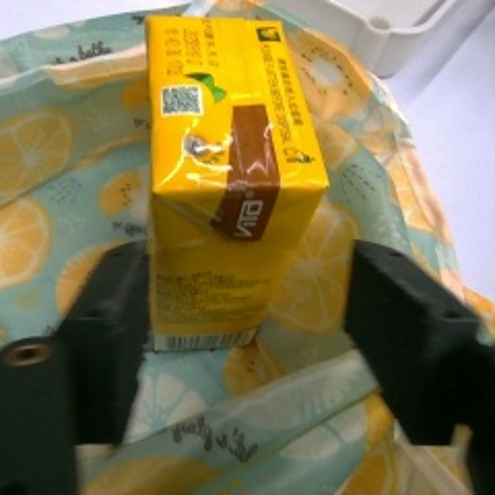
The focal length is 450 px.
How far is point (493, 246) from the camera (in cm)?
22.6
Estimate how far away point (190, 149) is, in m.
0.101
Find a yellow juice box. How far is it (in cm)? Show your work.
Location: (238, 170)
Edge pixels: (152, 183), (326, 181)
Span in pixels = √((326 - 152)² + (183 - 181)²) = 174 px
Real span ≈ 3.8 cm
Distance = focal length · real span / span in pixels = 450 · 3.8 / 174 = 9.8 cm
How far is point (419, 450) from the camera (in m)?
0.146
